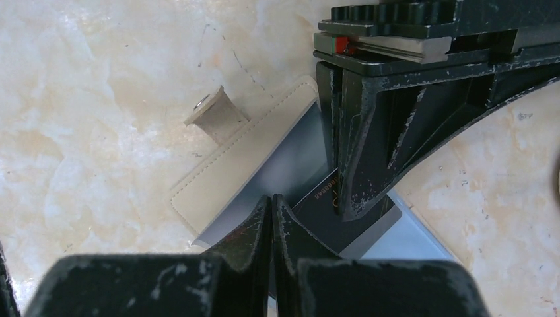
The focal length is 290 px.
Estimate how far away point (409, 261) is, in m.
0.034
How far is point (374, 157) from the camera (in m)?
0.124
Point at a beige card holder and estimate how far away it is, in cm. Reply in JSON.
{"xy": [209, 188], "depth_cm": 15.8}
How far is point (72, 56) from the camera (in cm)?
14.4
